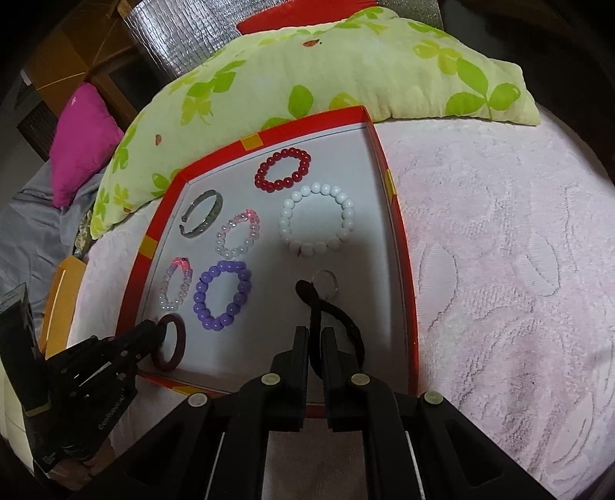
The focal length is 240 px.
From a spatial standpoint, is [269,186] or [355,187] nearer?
[355,187]

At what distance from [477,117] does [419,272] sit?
24.3 cm

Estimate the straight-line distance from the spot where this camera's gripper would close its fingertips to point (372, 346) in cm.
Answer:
3.6

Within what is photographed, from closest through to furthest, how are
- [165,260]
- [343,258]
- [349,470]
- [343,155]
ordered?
[349,470], [343,258], [343,155], [165,260]

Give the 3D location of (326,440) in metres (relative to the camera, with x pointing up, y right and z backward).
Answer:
(-0.101, 0.009, -0.115)

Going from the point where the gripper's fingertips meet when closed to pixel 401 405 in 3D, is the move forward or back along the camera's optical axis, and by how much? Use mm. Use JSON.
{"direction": "back", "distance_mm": 60}

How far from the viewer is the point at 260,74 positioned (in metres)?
0.203

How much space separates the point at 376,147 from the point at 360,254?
0.102 meters

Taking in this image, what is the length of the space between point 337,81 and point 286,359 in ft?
0.854

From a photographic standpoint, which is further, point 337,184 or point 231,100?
point 231,100

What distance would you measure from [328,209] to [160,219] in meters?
0.219

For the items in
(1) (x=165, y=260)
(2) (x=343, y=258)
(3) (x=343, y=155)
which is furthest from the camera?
(1) (x=165, y=260)

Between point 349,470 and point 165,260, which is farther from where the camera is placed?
point 165,260

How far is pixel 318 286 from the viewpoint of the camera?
0.521 ft

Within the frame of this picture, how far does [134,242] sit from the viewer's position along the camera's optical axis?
305 mm

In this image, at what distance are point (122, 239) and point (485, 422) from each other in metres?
0.545

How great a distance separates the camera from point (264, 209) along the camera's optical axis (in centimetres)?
20.8

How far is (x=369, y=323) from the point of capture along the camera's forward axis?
0.452 feet

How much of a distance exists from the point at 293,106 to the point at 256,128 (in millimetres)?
51

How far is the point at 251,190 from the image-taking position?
0.746ft

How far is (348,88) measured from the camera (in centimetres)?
19.5

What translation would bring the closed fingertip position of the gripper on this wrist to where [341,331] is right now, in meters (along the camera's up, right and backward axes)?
(0.000, 0.017, -0.011)

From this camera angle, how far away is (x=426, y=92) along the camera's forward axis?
178 millimetres

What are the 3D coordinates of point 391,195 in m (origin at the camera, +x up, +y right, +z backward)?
(0.049, 0.052, -0.142)

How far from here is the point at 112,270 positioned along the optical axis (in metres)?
0.302

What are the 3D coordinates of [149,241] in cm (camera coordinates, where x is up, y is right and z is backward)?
(3.6, -19.6, -23.7)

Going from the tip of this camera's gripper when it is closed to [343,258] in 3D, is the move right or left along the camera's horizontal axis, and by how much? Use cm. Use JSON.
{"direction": "right", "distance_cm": 2.1}
